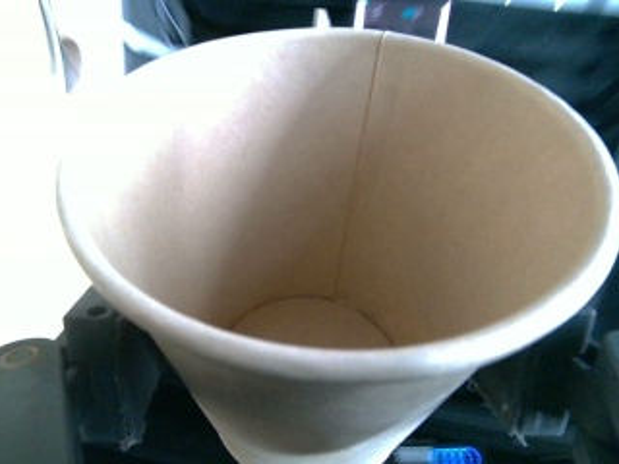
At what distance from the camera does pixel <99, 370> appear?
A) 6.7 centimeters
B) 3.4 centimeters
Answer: A
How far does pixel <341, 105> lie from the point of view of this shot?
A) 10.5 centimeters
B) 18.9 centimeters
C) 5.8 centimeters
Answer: A
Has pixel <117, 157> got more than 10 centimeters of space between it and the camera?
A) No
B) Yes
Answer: A
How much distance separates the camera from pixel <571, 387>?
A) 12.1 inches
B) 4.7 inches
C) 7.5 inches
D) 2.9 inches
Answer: D
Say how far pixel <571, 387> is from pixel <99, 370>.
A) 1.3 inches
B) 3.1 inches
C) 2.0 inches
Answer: B
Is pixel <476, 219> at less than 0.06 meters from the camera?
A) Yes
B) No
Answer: B
